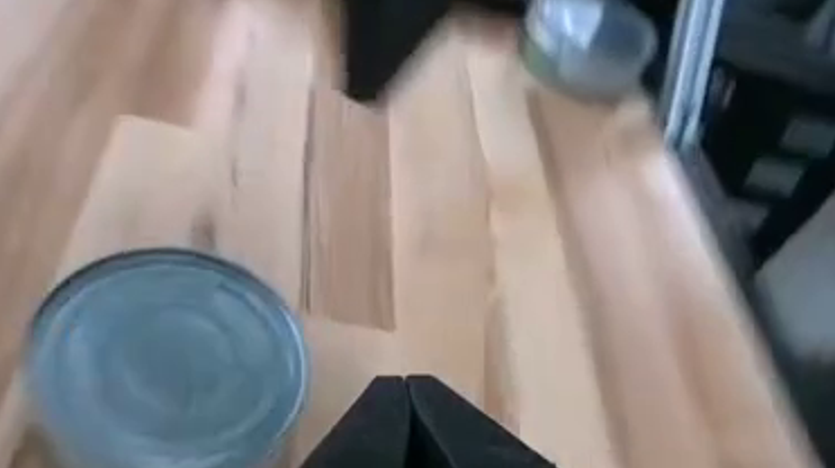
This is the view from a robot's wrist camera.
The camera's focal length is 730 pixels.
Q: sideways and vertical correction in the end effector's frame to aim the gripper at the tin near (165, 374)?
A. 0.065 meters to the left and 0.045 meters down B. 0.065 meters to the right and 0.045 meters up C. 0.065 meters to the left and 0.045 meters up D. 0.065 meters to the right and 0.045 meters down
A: A
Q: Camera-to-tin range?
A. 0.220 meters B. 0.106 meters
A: A
